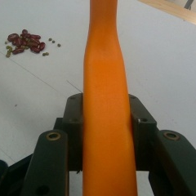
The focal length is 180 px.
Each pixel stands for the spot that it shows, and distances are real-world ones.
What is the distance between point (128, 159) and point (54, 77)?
184 mm

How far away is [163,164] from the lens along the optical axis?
6.6cm

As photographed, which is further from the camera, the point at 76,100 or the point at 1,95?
the point at 1,95

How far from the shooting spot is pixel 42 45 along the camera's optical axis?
264mm

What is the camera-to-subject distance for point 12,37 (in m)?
0.264

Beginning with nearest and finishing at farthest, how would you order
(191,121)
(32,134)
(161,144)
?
(161,144), (32,134), (191,121)

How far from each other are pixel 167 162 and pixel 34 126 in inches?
6.35

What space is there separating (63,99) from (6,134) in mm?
76

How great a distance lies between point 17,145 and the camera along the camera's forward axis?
178 mm

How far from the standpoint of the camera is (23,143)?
18.1cm

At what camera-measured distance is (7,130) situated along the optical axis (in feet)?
0.610

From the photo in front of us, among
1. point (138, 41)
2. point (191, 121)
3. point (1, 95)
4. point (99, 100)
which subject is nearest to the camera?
point (99, 100)

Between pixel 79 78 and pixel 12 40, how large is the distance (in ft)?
0.405

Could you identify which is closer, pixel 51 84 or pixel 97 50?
pixel 97 50

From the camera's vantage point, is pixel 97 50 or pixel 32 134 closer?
pixel 97 50

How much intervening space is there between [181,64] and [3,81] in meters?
0.265

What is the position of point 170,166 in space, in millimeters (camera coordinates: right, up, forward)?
(24, -23, 60)

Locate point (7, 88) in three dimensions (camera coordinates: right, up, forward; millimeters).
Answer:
(-114, 12, 216)

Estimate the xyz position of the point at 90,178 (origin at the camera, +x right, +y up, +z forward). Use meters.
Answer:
(-0.003, -0.033, 0.073)

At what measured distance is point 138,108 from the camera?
0.092 metres

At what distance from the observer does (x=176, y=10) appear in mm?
433

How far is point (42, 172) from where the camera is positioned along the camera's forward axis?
0.171ft

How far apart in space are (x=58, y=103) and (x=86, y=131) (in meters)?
0.139
